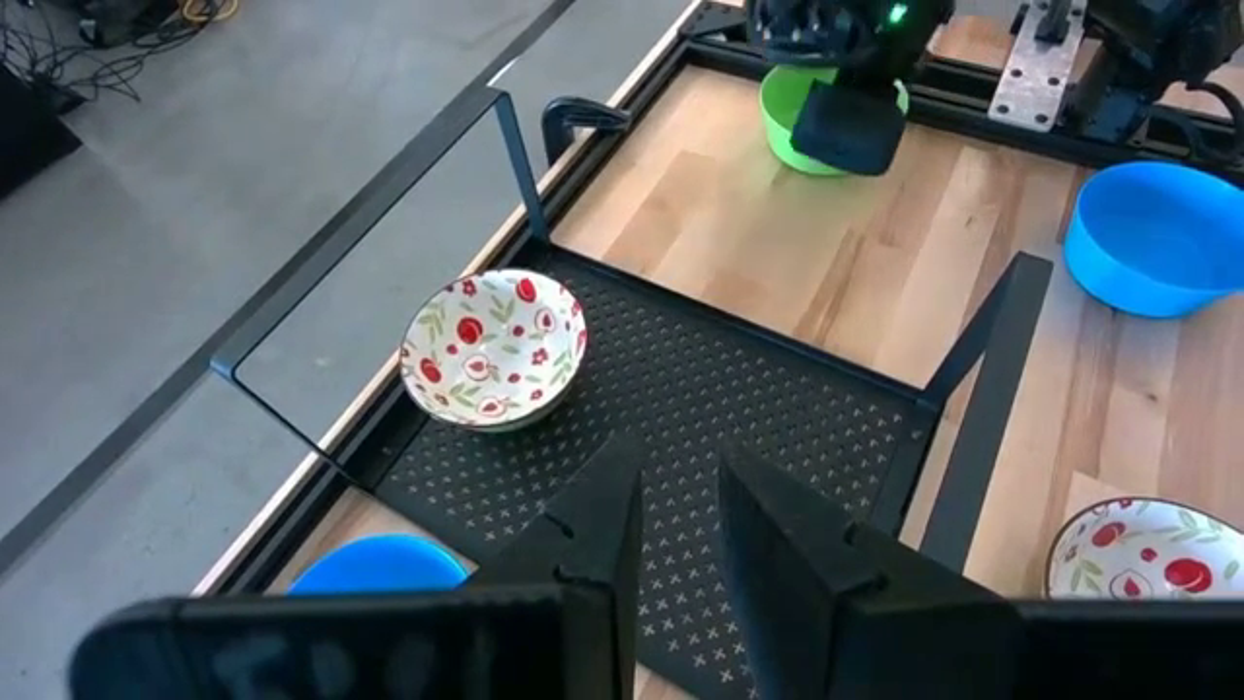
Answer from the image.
Which is farther from the spot the photo was taken from, the white floral bowl near (494, 343) or the green bowl near (784, 90)?
Answer: Seen from the camera, of the white floral bowl near (494, 343) and the green bowl near (784, 90) the further one is the green bowl.
Looking at the picture, what's the actual width of the white floral bowl near (494, 343)?
Answer: The white floral bowl near (494, 343) is roughly 11.2cm across.
What's the length of the vector from the white floral bowl near (494, 343) to the green bowl near (784, 90)?
Answer: The white floral bowl near (494, 343) and the green bowl near (784, 90) are 35.1cm apart.
